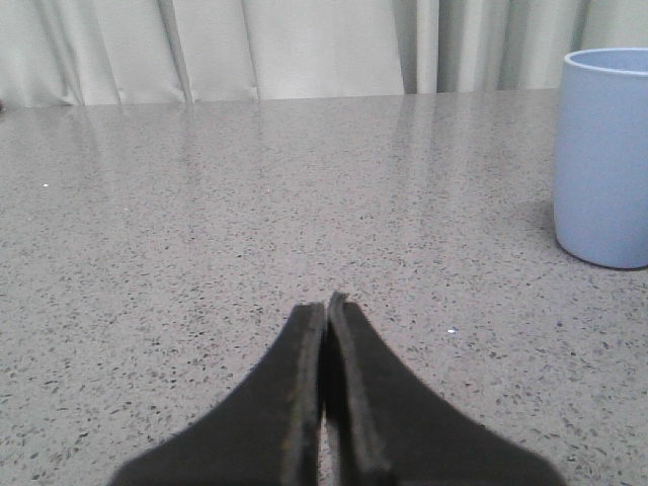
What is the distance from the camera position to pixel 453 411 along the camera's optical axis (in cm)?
7.0

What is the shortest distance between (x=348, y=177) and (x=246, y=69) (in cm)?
30.8

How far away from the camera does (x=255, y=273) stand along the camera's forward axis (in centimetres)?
27.6

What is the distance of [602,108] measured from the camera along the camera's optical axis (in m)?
0.231

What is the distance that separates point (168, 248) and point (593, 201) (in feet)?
0.785

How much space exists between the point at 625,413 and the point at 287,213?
0.225m

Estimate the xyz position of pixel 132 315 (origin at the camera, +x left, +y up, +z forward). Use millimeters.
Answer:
(95, -47, 245)

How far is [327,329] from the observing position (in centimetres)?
10.5

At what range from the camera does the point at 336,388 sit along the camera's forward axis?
0.090 m

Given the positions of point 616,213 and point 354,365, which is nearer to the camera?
point 354,365

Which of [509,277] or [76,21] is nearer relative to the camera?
[509,277]

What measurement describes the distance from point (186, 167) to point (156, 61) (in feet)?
0.859

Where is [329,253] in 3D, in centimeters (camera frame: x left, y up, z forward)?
(-0.3, -2.0, 29.3)

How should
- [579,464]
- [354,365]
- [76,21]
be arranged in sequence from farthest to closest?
[76,21]
[579,464]
[354,365]

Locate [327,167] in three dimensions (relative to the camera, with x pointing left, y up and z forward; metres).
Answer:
(-0.002, 0.045, 0.424)

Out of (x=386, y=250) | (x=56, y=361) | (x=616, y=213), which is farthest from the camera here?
(x=386, y=250)

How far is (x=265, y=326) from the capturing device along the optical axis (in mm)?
234

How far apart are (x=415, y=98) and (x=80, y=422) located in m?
0.541

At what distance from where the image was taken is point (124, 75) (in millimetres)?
633

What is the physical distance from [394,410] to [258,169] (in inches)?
14.53

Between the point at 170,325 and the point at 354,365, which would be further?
the point at 170,325

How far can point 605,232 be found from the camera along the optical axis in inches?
10.17

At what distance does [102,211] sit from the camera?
358 mm
